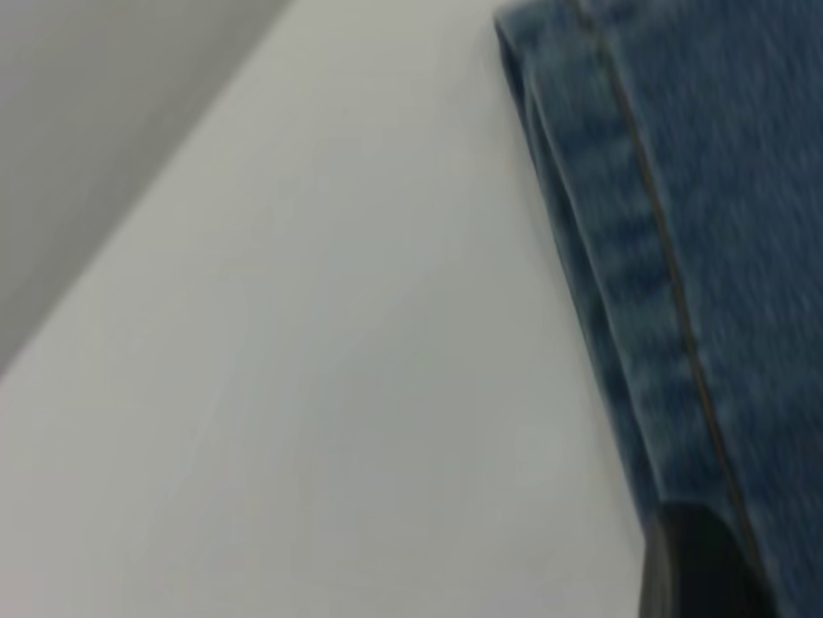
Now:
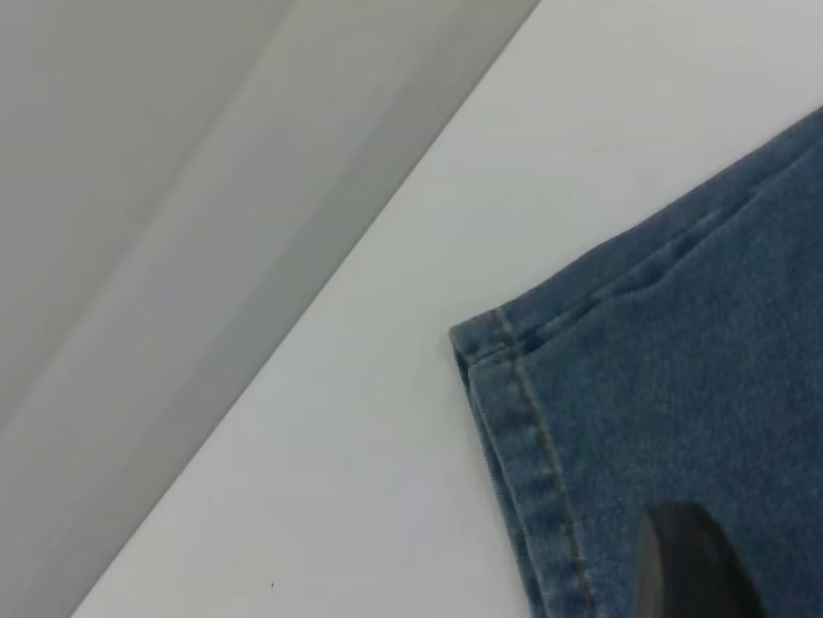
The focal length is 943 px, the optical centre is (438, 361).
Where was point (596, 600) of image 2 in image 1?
[717, 392]
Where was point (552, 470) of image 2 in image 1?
[653, 204]
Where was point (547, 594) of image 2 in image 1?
[637, 386]
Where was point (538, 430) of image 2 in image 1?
[634, 143]
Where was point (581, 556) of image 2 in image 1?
[695, 330]
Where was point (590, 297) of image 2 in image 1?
out of view
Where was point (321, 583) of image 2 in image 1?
[299, 375]
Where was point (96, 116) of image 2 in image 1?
out of view
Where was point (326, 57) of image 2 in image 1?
out of view
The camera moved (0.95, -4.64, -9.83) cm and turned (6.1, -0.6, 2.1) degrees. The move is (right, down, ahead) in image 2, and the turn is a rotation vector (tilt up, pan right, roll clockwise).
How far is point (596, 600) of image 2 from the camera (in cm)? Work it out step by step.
Same point in image 1: (717, 392)
Lens distortion: small
With the camera's turn undone = (717, 392) rotated by (-6.1, 0.6, -2.1) degrees = (733, 483)
Parallax in x = 733 − 596 = 137 px
Pixels from centre = 733 − 438 = 295 px
Depth = (focal length × move right − pixels from centre × move ahead) ÷ parallax = (943 × 0.95 − 295 × (-9.83)) ÷ 137 = (895.85 − (-2899.85)) ÷ 137 = 3795.7 ÷ 137 = 27.7 cm
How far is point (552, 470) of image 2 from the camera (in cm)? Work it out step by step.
Same point in image 1: (653, 204)
Lens distortion: small
With the camera's turn undone = (653, 204) rotated by (-6.1, 0.6, -2.1) degrees = (657, 298)
Parallax in y = 298 − 470 = -172 px
Pixels from centre = 298 − 361 = -63 px
Depth = (focal length × move down − pixels from centre × move ahead) ÷ parallax = (943 × (-4.64) − (-63) × (-9.83)) ÷ (-172) = (-4375.52 − 619.29) ÷ (-172) = -4994.81 ÷ (-172) = 29.0 cm
